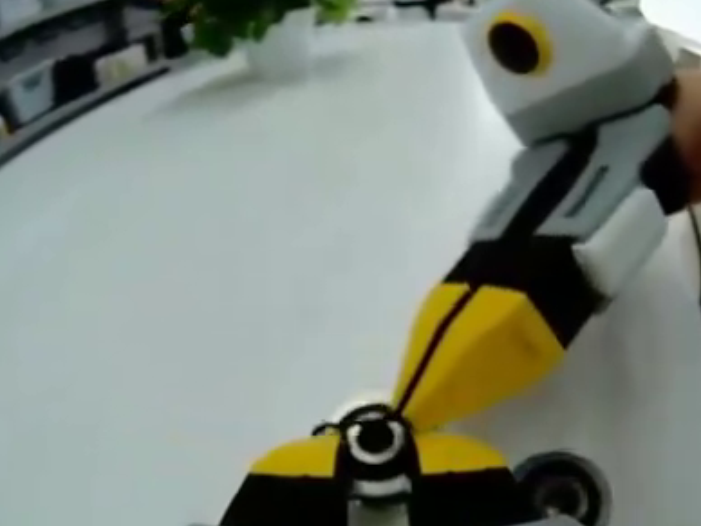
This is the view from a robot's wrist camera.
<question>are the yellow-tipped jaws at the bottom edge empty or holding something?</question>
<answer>They're holding a small round black and silver part between the tips.</answer>
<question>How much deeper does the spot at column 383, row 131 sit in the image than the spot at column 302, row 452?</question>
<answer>28.5 cm</answer>
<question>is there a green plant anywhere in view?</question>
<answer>yes, at the top</answer>
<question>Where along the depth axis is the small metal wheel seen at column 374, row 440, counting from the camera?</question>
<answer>11.6 cm</answer>
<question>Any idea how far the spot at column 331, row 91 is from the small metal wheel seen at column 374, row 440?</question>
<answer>52.1 cm</answer>
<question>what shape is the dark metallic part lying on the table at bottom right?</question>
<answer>round, like a ring</answer>
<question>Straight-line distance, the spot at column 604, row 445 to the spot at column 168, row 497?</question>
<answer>18.0 cm</answer>
